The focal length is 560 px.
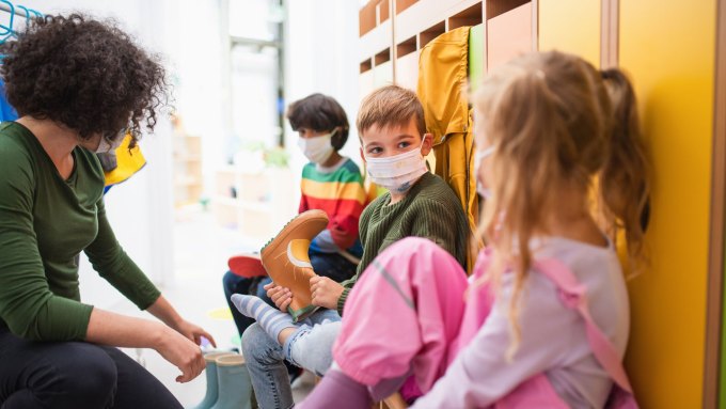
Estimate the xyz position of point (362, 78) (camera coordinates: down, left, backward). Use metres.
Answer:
(-0.55, 0.00, -2.45)

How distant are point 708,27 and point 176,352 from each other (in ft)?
3.64

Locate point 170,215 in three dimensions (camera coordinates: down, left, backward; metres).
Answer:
(0.07, 1.24, -3.62)

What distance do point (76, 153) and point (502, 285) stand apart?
1113 mm

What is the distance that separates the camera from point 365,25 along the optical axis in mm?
2422

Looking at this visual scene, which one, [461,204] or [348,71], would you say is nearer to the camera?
[461,204]

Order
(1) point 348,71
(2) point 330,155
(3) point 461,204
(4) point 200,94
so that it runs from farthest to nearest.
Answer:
(4) point 200,94 → (1) point 348,71 → (2) point 330,155 → (3) point 461,204

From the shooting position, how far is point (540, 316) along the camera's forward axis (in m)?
0.79

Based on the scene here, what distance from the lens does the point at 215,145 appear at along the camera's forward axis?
25.8 ft

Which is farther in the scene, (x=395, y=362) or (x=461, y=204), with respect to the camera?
(x=461, y=204)

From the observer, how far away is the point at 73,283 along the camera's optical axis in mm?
1381

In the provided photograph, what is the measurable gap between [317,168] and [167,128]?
5.74 feet

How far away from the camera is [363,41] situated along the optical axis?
2.42m

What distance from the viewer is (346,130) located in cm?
226

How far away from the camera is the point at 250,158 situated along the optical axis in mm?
6371

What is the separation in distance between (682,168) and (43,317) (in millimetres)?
1165

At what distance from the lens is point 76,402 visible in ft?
3.68

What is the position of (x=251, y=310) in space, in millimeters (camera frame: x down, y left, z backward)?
(277, 293, -1479)

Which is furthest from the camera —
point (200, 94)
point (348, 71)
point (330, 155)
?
point (200, 94)

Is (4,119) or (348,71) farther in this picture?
(348,71)

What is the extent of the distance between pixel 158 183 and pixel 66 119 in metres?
2.39

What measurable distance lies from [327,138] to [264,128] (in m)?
6.24

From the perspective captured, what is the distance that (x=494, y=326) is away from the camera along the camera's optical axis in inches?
31.3
